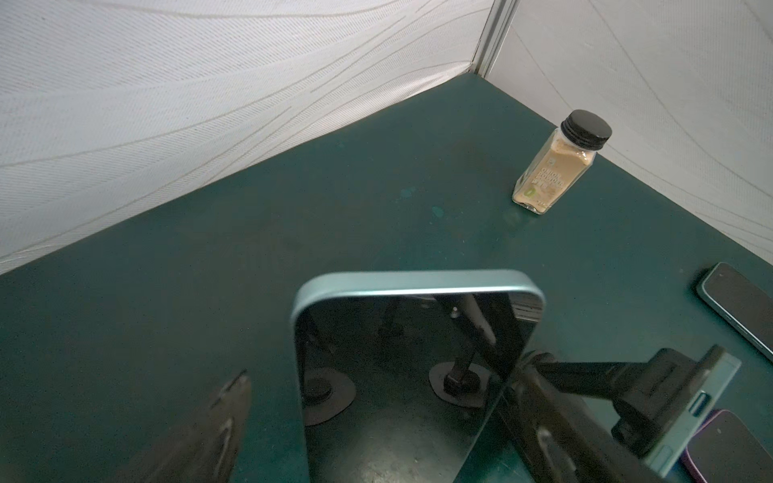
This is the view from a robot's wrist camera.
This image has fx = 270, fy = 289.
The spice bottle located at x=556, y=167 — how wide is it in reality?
My estimate is 48 mm.
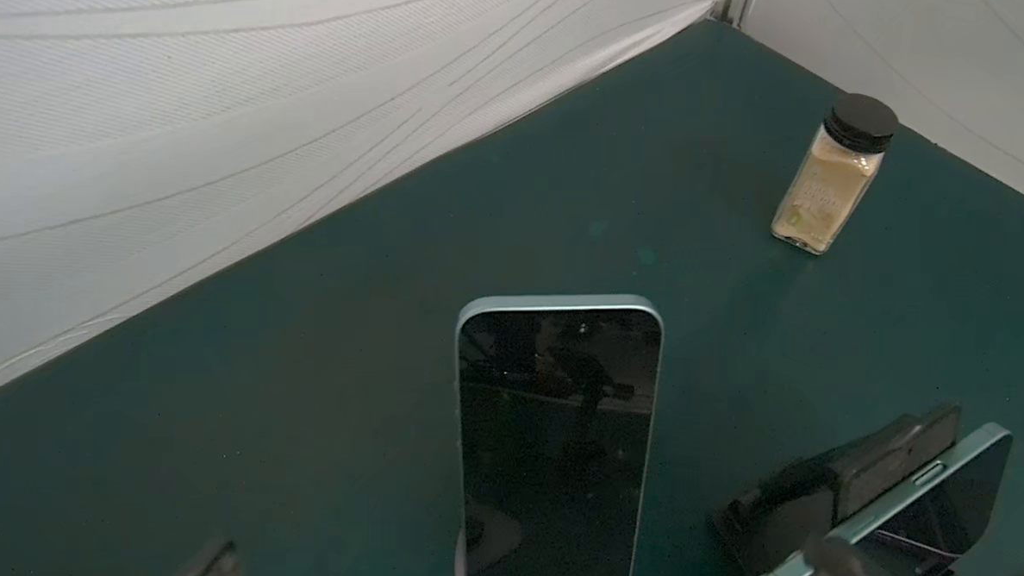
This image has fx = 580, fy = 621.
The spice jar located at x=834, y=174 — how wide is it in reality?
My estimate is 45 mm.
